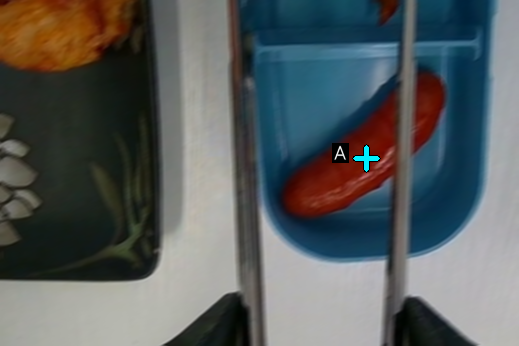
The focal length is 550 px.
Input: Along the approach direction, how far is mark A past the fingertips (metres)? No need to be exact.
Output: 0.11 m.
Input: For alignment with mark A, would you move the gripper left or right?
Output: That's right.
